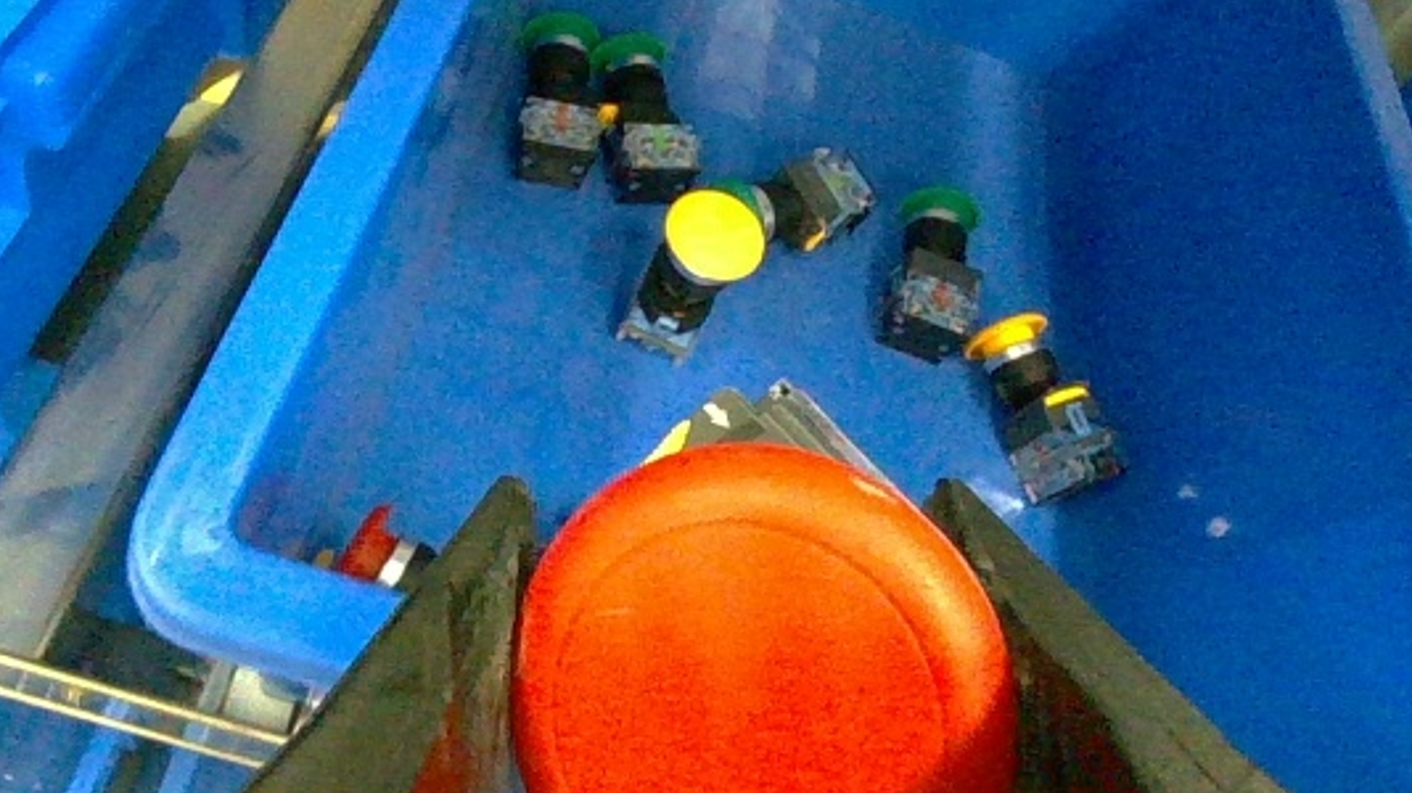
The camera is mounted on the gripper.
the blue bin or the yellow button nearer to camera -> blue bin
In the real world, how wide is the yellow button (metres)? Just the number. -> 0.042
